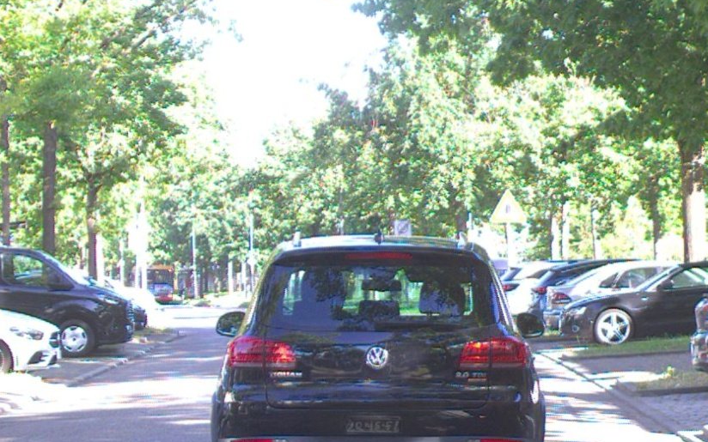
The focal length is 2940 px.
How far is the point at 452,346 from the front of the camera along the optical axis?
15173 mm

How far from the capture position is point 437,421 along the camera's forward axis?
15064 mm

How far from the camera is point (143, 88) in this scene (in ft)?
199

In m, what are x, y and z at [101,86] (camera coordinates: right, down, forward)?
(-4.58, -2.43, 53.86)

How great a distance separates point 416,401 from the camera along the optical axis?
49.9 ft

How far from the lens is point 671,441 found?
25.6 meters

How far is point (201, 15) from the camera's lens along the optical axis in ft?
206

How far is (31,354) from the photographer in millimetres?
41106

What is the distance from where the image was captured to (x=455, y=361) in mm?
15223

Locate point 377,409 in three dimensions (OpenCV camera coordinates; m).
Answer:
(0.12, 0.97, 15.14)

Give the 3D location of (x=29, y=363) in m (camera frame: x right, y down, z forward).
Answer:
(-4.51, 1.97, 41.15)

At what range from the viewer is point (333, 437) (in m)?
15.2
